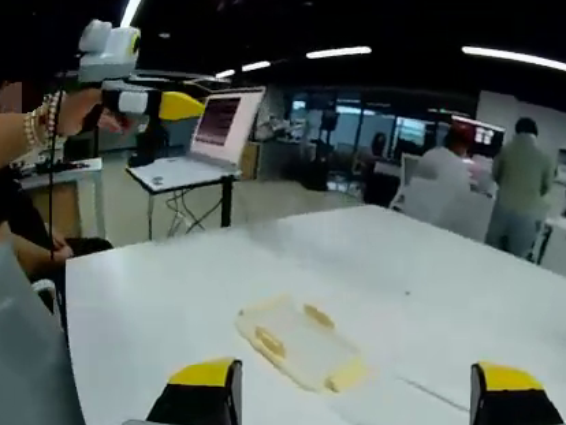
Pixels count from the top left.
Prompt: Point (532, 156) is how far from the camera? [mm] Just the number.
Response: 1693

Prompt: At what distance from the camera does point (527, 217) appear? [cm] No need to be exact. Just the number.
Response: 179

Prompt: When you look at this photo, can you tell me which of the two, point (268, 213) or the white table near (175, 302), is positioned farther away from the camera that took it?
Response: point (268, 213)

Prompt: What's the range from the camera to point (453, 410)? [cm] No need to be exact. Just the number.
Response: 25

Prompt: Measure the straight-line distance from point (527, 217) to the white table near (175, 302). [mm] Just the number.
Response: 2585

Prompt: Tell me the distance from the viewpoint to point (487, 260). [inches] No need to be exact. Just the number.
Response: 29

